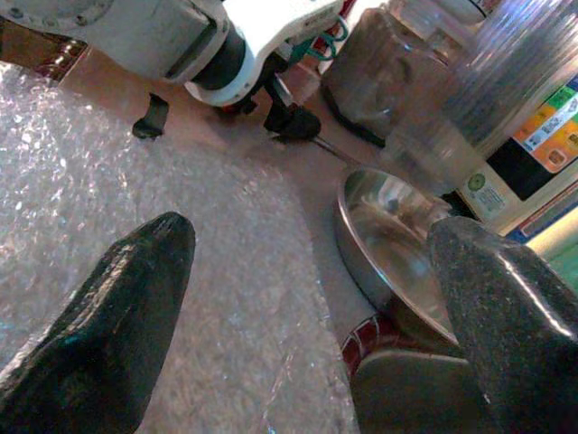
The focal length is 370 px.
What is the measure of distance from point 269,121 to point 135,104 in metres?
0.104

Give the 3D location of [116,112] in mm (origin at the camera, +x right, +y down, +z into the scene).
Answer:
(-104, -61, 220)

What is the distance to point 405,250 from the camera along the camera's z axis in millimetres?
284

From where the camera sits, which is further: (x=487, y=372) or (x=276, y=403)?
(x=276, y=403)

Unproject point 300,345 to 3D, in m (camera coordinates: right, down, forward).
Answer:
(0.005, 0.054, 0.149)

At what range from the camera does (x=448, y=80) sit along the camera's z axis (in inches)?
15.05

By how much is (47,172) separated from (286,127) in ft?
0.603

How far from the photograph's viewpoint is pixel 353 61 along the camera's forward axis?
1.369ft

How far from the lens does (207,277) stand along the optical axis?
6.01 inches

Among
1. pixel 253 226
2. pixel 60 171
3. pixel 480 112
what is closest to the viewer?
pixel 60 171

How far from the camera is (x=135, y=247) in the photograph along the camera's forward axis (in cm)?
7.4

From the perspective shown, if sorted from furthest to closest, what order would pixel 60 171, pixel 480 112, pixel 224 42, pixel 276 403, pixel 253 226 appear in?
1. pixel 480 112
2. pixel 224 42
3. pixel 253 226
4. pixel 60 171
5. pixel 276 403

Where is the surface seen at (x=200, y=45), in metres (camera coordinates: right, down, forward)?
(-0.050, -0.095, 0.206)

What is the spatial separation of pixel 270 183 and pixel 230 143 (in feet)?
0.199

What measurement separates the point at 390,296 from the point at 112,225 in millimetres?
141

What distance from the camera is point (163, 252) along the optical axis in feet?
0.260

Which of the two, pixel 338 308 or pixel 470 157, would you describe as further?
pixel 470 157

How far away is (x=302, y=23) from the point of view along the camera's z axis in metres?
0.236

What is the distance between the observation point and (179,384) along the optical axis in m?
0.116

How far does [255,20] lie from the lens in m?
0.231

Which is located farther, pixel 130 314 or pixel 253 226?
pixel 253 226

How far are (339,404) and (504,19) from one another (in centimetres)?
37.4

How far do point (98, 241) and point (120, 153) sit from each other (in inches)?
2.30
